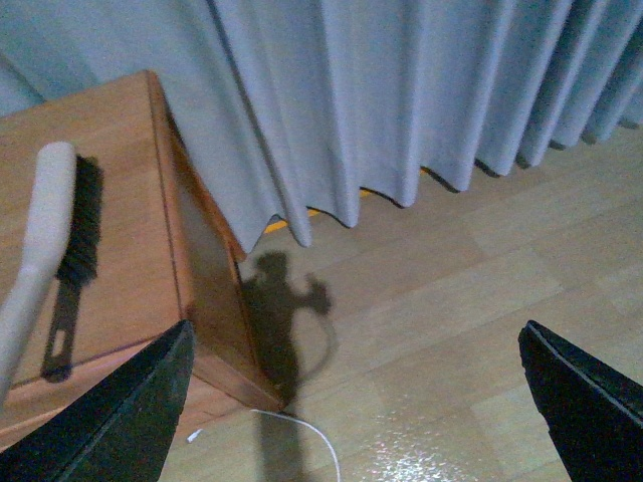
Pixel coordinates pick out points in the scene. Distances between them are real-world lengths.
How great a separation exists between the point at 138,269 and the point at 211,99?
355 mm

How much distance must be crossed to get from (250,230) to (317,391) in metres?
0.40

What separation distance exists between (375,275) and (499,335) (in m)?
0.29

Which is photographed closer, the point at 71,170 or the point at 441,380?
the point at 71,170

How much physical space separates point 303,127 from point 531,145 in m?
0.54

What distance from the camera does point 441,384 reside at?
2.524 ft

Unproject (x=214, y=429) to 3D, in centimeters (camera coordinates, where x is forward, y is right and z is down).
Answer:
(77.6, -20.8, 35.9)

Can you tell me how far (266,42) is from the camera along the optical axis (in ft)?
1.87

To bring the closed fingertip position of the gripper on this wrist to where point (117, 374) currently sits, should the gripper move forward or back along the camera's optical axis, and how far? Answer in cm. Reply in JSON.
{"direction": "back", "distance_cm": 2.2}

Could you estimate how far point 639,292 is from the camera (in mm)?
804

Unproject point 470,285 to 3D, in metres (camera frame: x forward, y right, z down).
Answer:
(0.870, 0.326, 0.088)

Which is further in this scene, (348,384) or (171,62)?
(348,384)

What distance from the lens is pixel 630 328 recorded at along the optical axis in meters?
0.77

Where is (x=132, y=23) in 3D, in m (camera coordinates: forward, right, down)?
(0.504, -0.240, -0.283)

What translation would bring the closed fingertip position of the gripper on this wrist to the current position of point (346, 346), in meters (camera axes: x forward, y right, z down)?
(0.740, 0.045, 0.191)

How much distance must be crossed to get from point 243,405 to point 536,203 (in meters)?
0.80

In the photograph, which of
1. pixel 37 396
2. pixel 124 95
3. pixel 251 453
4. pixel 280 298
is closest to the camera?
pixel 37 396

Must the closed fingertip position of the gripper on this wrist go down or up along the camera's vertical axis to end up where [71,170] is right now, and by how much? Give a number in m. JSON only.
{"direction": "up", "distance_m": 0.104}

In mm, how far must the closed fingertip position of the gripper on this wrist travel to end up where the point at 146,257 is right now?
340

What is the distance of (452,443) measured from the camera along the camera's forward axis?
70.5 cm

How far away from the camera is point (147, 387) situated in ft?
0.25

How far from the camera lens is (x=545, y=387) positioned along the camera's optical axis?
90mm

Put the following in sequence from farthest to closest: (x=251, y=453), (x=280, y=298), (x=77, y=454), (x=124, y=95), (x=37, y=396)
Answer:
(x=280, y=298) → (x=251, y=453) → (x=124, y=95) → (x=37, y=396) → (x=77, y=454)

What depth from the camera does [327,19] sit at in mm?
511

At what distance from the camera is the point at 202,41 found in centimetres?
55.8

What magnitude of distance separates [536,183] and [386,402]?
25.60 inches

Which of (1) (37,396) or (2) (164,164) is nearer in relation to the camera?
(1) (37,396)
